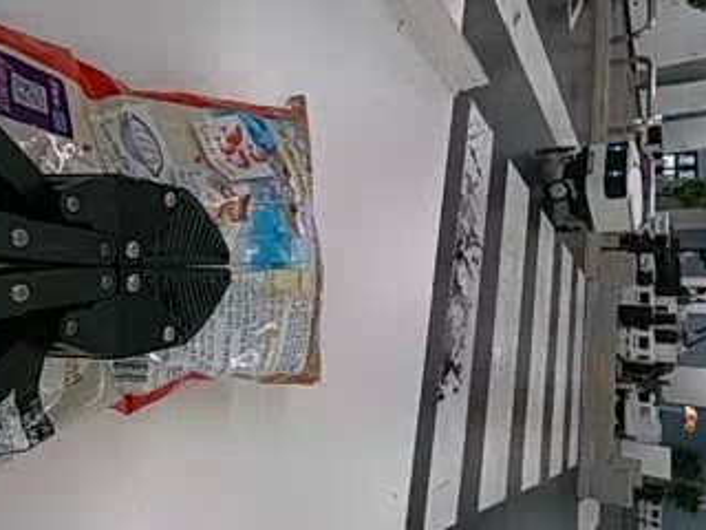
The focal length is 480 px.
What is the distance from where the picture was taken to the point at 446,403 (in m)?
2.369

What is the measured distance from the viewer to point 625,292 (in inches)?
318.25

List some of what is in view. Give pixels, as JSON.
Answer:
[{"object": "bag", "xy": [234, 144]}]

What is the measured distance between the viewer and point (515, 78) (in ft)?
10.948

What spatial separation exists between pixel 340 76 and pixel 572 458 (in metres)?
5.757

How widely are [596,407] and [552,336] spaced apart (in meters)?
2.518

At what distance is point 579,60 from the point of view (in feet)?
17.975

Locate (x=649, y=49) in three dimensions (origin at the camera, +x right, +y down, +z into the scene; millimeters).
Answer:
(6538, -4744, 10108)

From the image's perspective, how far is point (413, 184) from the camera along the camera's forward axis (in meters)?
0.490

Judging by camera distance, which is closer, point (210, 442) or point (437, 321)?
point (210, 442)

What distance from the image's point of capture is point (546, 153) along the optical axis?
4.088 metres

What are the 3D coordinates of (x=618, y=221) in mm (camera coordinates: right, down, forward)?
(2347, -380, 4088)

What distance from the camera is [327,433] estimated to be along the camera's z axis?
0.375 metres

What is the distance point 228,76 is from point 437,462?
231.1cm

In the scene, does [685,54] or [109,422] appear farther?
[685,54]

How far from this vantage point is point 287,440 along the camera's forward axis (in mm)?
338

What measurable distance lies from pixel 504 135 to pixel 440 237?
1256mm

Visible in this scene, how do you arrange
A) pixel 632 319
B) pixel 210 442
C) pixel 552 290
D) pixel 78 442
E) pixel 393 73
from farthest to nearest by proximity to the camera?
pixel 632 319 > pixel 552 290 > pixel 393 73 > pixel 210 442 > pixel 78 442
